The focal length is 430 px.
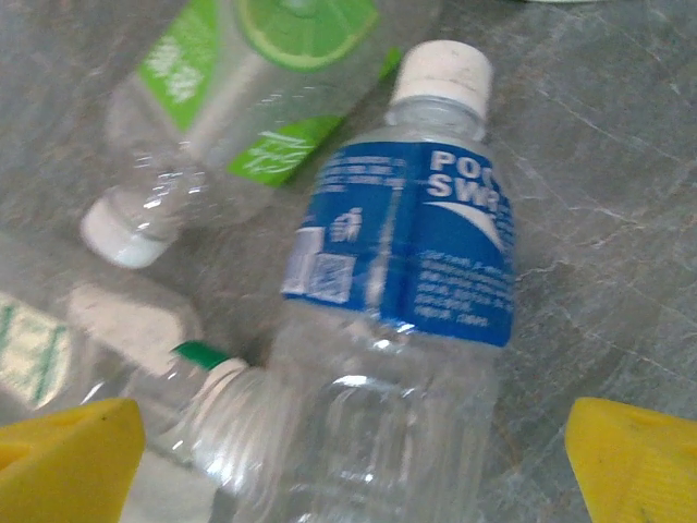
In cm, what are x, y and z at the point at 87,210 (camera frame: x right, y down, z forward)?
(-14.7, -2.6, 23.4)

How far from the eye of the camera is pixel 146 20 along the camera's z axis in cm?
22.8

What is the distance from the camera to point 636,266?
13.5 centimetres

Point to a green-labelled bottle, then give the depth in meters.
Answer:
(229,98), 0.135 meters

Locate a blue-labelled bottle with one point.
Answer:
[403,284]

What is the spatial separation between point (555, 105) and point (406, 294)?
9.7cm

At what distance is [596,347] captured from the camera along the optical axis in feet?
0.451

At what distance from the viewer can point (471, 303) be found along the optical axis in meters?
0.103

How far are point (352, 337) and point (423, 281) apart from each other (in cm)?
2.2

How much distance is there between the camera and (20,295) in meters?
0.157

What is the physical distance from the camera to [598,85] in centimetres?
14.3

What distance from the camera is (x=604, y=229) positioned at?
0.139 meters

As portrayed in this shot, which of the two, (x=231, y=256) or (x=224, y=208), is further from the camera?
(x=231, y=256)

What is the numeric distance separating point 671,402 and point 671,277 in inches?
1.51

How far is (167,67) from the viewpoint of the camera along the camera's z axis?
141 mm

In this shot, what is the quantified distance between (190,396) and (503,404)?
108 mm

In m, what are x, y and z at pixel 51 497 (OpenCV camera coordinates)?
(-0.048, 0.038, 0.068)

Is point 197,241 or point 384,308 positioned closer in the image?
point 384,308

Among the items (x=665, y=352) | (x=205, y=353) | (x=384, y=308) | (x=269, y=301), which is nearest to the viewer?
(x=384, y=308)
